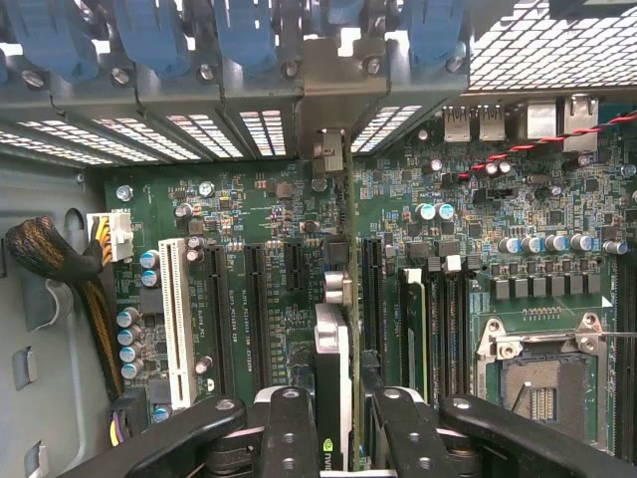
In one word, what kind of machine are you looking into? Computer
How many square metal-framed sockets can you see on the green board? Just one
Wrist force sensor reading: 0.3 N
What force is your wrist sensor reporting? 0.3 N
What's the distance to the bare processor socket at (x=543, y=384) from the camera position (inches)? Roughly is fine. 9
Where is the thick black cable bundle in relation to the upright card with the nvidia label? The thick black cable bundle is to the left of the upright card.
